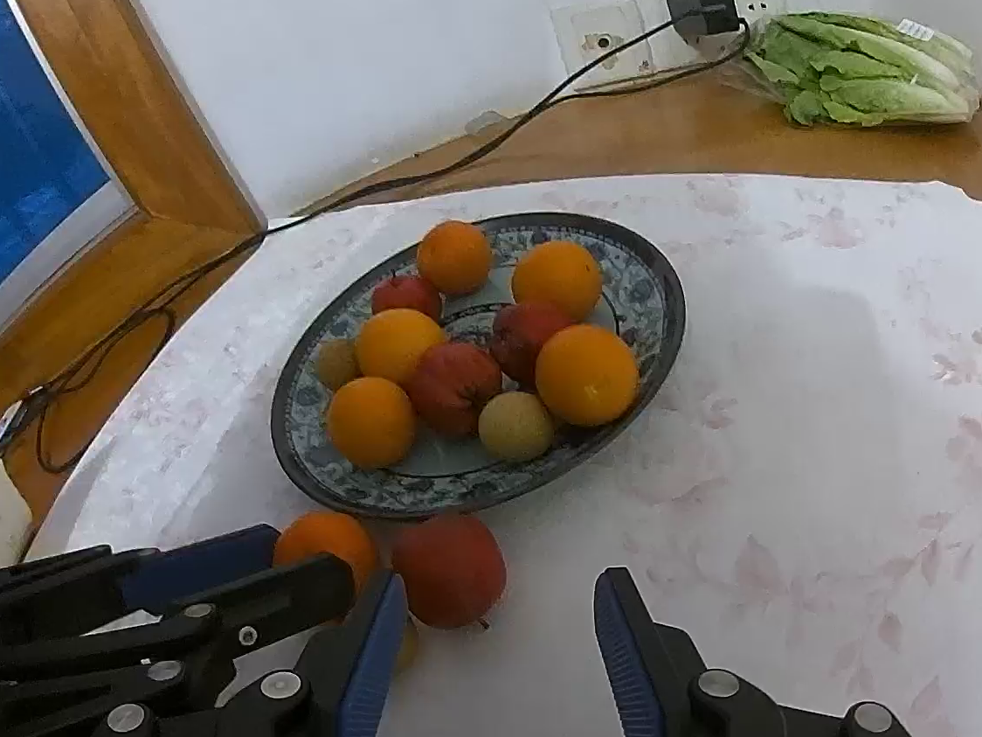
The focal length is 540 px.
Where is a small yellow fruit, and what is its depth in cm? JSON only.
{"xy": [517, 427], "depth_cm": 16.3}
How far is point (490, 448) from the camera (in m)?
0.17
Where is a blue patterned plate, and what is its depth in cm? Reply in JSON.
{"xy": [445, 474], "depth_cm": 18.4}
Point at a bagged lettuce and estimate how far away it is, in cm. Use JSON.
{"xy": [833, 67], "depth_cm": 27.0}
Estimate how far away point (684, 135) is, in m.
0.33
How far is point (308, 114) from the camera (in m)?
0.40
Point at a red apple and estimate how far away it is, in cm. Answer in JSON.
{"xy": [454, 379], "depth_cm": 17.6}
